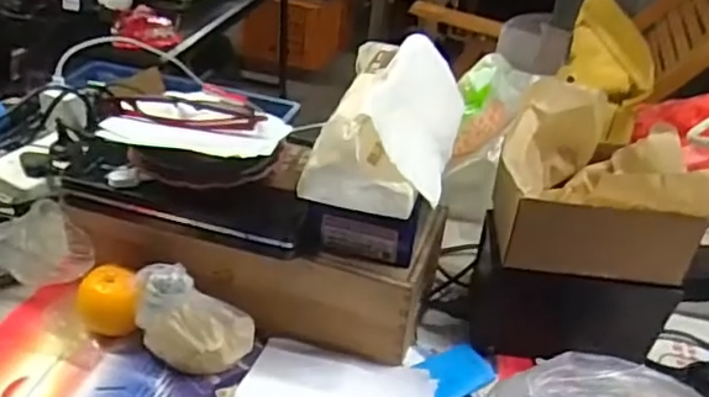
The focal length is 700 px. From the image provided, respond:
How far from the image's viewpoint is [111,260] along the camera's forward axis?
63.6 cm

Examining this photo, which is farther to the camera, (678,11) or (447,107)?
(678,11)

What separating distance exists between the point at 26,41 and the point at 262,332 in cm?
122.3

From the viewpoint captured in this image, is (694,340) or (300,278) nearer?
(300,278)

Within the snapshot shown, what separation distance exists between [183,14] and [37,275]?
1.200 m

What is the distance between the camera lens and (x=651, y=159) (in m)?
0.593

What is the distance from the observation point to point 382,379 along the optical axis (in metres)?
0.593

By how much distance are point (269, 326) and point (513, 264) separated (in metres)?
0.222

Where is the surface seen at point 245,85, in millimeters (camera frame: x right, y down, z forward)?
(-409, -423, 2612)

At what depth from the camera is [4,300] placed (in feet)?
2.124

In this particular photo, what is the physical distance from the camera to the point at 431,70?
0.601m

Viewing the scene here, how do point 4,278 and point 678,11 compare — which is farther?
point 678,11

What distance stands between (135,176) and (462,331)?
1.086 ft

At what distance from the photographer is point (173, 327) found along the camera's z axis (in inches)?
21.94

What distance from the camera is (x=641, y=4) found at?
6.022 feet

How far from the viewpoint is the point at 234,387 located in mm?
576

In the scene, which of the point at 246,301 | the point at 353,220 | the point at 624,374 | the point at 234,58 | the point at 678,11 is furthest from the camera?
the point at 234,58

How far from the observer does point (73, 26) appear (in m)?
1.547

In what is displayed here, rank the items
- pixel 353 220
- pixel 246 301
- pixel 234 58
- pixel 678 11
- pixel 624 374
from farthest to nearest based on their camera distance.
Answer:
1. pixel 234 58
2. pixel 678 11
3. pixel 246 301
4. pixel 353 220
5. pixel 624 374

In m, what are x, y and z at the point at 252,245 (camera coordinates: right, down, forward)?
(-0.085, 0.040, 0.584)

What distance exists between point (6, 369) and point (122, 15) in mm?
1189

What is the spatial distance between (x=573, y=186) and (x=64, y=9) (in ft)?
4.376

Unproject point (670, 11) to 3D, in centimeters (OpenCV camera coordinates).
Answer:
(77.1, -45.7, 170.3)
